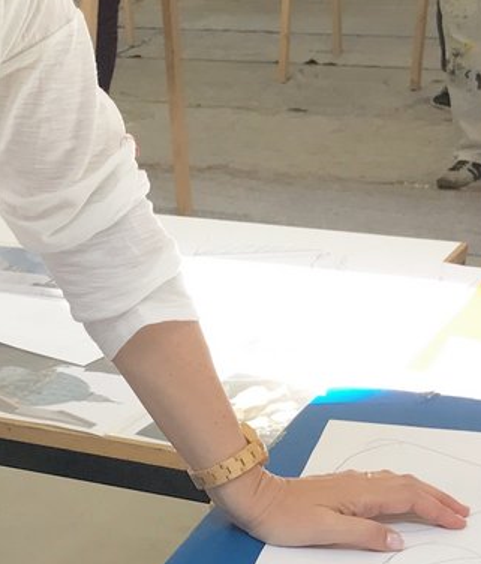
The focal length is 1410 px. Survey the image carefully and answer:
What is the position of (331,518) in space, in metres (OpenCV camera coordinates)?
(0.07, 0.17, 1.02)

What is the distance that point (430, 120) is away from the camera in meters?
5.06

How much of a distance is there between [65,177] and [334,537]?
1.12ft

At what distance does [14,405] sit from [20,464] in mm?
55

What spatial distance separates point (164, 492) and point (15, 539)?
1237 mm

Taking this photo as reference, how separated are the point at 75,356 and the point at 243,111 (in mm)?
3921

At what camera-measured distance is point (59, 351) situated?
1.48 meters

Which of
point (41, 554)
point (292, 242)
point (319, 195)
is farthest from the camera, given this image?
point (319, 195)

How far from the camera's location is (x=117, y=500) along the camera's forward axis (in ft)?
8.45

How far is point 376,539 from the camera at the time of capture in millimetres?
1011

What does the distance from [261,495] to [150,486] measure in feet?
0.89

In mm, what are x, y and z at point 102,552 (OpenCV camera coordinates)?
(-231, 451, 2399)

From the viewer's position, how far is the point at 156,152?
15.9 ft

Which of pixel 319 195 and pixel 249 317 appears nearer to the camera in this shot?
pixel 249 317

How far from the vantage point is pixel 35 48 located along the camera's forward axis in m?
1.05

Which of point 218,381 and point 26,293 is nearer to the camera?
point 218,381

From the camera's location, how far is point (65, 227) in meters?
1.09

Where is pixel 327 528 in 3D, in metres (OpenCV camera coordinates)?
(0.06, 0.17, 1.02)

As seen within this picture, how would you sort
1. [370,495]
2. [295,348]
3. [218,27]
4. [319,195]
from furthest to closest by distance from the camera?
[218,27] > [319,195] > [295,348] > [370,495]

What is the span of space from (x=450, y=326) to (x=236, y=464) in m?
0.48

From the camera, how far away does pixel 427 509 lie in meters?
1.04

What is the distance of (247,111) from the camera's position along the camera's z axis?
5.31m

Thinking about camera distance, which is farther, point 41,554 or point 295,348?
point 41,554
